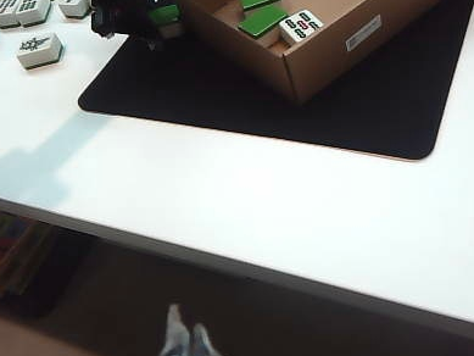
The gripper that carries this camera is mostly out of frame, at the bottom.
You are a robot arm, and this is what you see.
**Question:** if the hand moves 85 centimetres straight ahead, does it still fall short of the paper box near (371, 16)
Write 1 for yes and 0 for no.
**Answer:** 0

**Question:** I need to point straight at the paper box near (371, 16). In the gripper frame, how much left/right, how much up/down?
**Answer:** The in-plane displacement from the gripper axis to the paper box near (371, 16) amounts to 11.5 centimetres to the right and 9.0 centimetres down.

